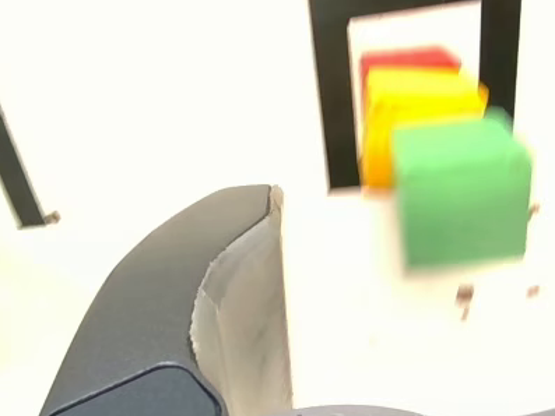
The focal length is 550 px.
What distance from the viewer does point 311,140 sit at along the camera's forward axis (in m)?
0.29

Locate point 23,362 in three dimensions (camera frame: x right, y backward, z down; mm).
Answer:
(-183, -384, 111)

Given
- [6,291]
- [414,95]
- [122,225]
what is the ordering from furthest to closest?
[6,291] → [122,225] → [414,95]

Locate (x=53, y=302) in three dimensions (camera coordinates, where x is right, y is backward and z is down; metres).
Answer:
(-0.149, -0.357, 0.063)

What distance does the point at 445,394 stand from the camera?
1.205 feet

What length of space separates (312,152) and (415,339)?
0.14 m

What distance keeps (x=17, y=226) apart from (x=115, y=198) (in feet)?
0.22

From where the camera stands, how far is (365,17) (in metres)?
0.27

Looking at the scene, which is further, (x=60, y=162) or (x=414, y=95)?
(x=60, y=162)

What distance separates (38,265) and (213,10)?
19.5 centimetres

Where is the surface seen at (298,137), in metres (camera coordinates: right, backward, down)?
(0.011, -0.294, -0.037)

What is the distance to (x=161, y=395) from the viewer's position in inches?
2.68

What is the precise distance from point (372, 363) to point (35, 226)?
233mm

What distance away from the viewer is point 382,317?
343mm

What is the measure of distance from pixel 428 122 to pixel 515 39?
0.11m

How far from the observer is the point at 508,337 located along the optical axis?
0.34 meters

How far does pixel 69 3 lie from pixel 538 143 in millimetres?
247

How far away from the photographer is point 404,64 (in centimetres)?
25.3

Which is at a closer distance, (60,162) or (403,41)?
(403,41)

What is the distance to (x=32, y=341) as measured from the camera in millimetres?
374

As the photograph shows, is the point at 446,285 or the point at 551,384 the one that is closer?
the point at 446,285

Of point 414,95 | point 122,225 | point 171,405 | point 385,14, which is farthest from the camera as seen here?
point 122,225

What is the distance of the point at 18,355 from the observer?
15.03 inches
